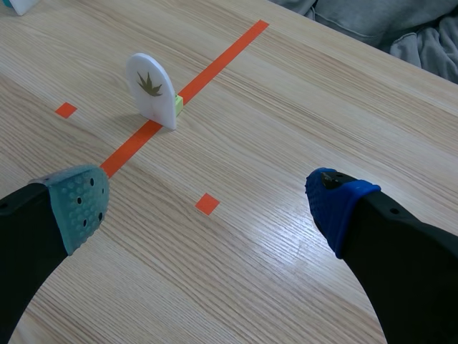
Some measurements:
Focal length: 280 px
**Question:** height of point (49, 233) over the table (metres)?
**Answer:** 0.199

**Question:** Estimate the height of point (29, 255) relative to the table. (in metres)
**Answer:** 0.203

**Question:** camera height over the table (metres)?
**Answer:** 0.290

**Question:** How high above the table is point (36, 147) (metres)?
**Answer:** 0.000

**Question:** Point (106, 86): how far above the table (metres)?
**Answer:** 0.000

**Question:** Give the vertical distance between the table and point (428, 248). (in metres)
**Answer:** 0.229

